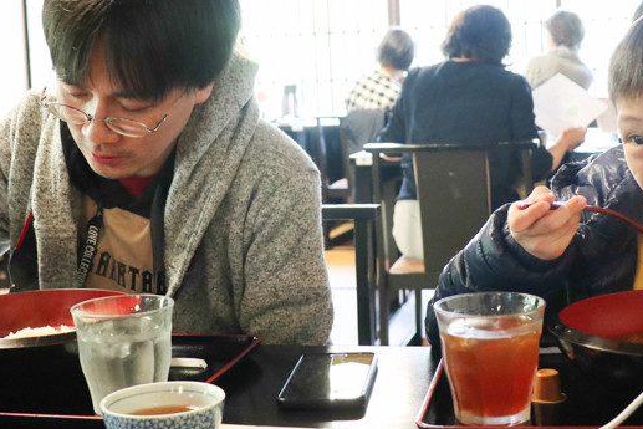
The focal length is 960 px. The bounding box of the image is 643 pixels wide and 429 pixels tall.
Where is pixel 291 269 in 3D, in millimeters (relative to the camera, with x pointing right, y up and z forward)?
(-42, -78, 1372)

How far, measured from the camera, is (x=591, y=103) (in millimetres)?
3785

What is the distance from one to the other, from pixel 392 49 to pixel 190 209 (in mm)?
3993

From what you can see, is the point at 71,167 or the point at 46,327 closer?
the point at 46,327

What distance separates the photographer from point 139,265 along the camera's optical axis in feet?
4.89

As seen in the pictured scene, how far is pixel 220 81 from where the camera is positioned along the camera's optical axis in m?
1.43

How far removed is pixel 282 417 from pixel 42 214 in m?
0.69

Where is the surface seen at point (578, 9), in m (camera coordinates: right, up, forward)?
(1.87, 1.49, 6.84)

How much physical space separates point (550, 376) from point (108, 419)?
1.38 feet

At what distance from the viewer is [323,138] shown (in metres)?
6.72

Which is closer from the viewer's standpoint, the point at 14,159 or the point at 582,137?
the point at 14,159

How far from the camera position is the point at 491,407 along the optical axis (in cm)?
84

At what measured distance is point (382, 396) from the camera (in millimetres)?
976

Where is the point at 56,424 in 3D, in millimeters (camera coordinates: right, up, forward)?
(-246, -195, 908)

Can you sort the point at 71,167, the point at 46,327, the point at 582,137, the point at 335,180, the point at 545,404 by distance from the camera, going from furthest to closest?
the point at 335,180, the point at 582,137, the point at 71,167, the point at 46,327, the point at 545,404

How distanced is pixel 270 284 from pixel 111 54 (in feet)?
1.28

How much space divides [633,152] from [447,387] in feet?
1.43

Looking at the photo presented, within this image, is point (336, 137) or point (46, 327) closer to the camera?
point (46, 327)

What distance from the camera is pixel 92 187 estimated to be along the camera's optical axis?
4.89 ft

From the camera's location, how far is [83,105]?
1273 mm

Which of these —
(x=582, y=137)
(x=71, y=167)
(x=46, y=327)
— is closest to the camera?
(x=46, y=327)

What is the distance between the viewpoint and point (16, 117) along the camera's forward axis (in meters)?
1.55

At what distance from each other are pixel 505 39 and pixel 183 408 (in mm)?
2883
